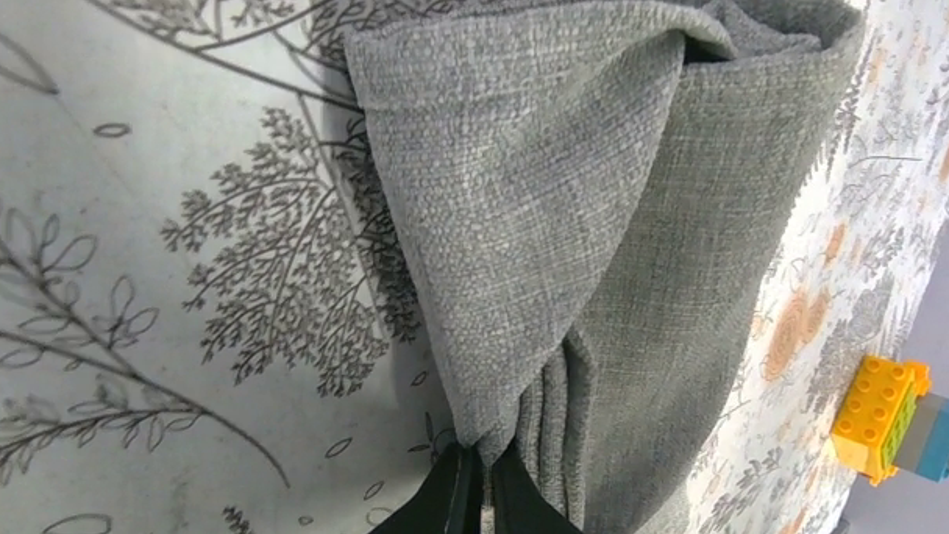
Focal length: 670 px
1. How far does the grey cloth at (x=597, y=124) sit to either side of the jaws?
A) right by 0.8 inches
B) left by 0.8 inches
A)
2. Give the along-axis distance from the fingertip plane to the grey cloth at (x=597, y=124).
0.9 inches.
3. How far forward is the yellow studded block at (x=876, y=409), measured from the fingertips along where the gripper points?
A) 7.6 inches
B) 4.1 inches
A)
